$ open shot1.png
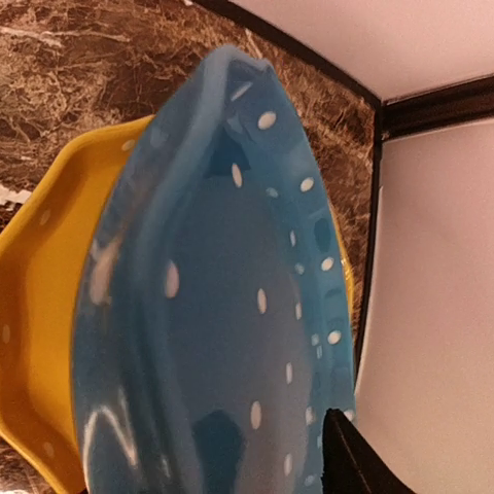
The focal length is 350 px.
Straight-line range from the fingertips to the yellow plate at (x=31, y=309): 8.4 centimetres.
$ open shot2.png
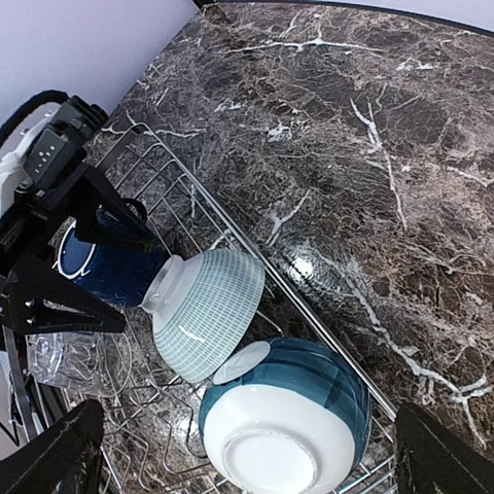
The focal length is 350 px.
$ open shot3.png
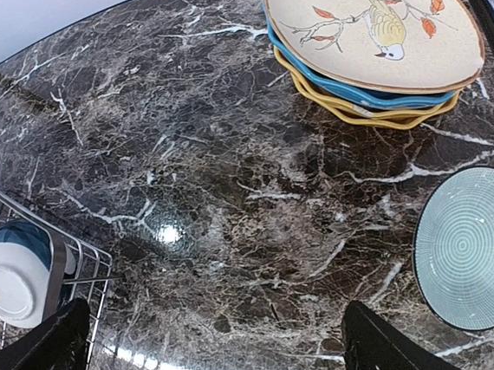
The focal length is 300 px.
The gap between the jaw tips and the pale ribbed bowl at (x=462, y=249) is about 20.9 centimetres.
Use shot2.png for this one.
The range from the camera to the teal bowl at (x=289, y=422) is 16.9 centimetres.
